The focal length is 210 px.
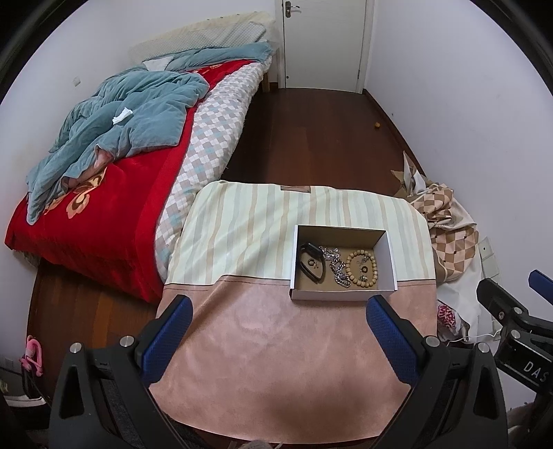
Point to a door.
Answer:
(325, 41)

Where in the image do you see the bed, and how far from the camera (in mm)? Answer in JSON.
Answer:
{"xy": [103, 193], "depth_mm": 468}

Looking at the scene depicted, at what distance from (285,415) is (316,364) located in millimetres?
113

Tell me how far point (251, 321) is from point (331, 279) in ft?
0.560

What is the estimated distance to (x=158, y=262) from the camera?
1.386ft

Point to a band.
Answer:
[312,262]

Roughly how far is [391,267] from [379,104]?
1.939 meters

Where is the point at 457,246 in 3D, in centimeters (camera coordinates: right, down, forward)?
(73.3, 5.0, 63.4)

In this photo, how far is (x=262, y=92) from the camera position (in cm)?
185.6

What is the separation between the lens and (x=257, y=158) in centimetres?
126.7

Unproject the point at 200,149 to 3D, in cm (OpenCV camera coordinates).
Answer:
(-24.3, -26.6, 59.3)

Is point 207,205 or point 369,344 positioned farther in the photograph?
point 207,205

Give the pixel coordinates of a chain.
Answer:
(337, 267)

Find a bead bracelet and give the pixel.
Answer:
[362,269]

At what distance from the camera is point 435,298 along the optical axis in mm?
354

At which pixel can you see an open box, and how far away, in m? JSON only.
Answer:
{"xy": [343, 295], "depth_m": 0.333}

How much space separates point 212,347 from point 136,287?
1.168ft

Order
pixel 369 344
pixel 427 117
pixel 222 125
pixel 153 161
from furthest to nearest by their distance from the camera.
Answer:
pixel 427 117 → pixel 222 125 → pixel 153 161 → pixel 369 344

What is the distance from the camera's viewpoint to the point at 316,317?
35.9cm

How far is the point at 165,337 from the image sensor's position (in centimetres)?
7.6

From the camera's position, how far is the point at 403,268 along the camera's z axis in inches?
15.64

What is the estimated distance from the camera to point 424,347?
0.202 feet

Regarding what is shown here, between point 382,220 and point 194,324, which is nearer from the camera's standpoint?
point 194,324
